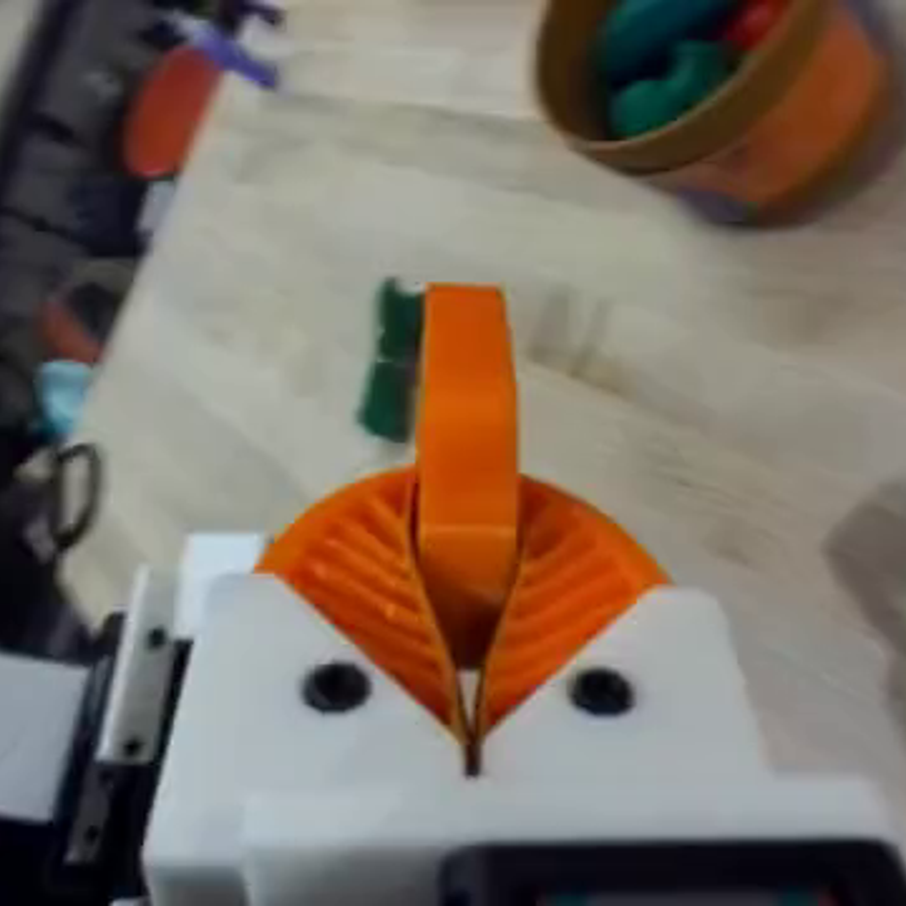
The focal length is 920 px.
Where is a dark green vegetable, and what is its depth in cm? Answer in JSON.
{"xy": [393, 358], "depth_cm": 54.9}
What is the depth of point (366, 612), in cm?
13.9
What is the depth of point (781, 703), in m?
0.360
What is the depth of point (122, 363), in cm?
87.4
